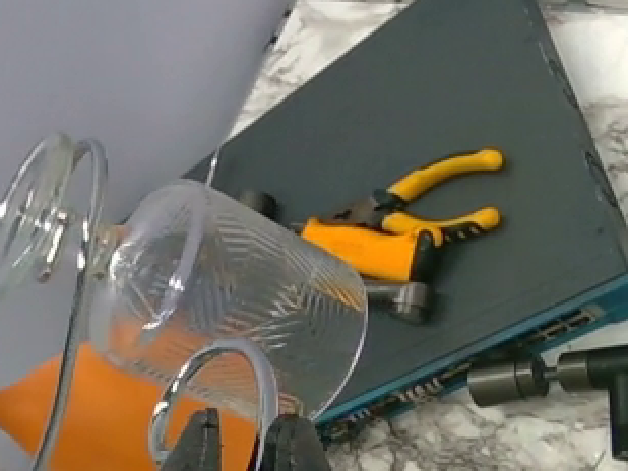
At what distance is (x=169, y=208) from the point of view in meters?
0.241

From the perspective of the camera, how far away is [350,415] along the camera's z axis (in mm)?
521

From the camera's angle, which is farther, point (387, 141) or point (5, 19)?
point (5, 19)

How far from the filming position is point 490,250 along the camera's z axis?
0.484 metres

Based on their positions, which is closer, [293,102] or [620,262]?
[620,262]

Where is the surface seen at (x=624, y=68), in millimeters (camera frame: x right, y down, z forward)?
(199, -106, 529)

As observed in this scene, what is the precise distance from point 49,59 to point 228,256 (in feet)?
1.831

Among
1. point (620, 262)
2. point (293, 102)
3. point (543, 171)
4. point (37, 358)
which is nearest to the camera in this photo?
point (620, 262)

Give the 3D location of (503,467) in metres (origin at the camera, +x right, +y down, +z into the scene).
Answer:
(0.114, 0.140, 0.470)

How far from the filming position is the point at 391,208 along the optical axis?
539 mm

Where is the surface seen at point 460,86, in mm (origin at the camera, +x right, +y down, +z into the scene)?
(98, -99, 553)

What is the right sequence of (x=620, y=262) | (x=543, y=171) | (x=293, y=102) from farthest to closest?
(x=293, y=102)
(x=543, y=171)
(x=620, y=262)

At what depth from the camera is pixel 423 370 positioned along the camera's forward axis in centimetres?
48.5

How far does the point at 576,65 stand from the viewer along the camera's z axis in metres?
0.556

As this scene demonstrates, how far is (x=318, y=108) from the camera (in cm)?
64.5

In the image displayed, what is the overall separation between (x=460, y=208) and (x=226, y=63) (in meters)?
0.414

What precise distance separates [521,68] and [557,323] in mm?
171

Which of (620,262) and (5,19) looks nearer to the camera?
(620,262)

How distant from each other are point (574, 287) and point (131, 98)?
1.637ft

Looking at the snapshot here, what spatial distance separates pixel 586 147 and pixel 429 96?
0.124 meters

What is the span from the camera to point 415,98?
0.577 meters

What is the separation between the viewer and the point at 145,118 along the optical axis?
31.55 inches

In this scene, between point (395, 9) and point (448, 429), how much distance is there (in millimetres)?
376
